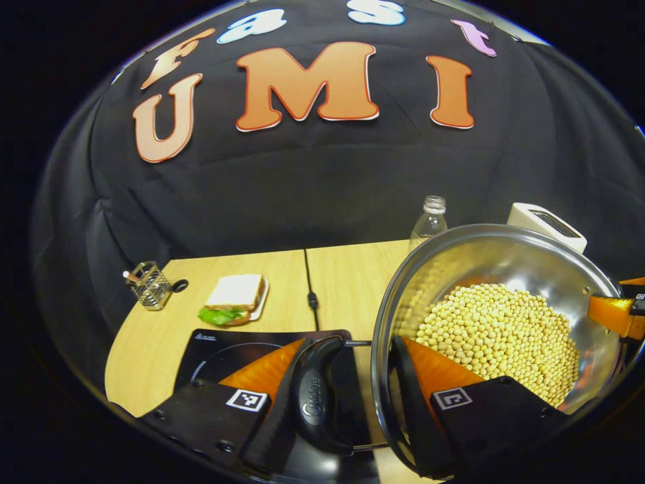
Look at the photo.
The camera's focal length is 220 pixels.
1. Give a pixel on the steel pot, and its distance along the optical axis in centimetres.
(495, 262), 19 centimeters
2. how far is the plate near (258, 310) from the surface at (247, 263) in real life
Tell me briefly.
Roughly 21 centimeters in a straight line.
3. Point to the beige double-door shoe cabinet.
I can't spot any beige double-door shoe cabinet.
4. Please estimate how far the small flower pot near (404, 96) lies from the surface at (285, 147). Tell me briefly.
I can't spot any small flower pot.
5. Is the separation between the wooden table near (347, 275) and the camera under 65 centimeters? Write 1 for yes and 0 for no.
1
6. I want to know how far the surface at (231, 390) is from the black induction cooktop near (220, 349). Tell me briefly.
28 centimeters
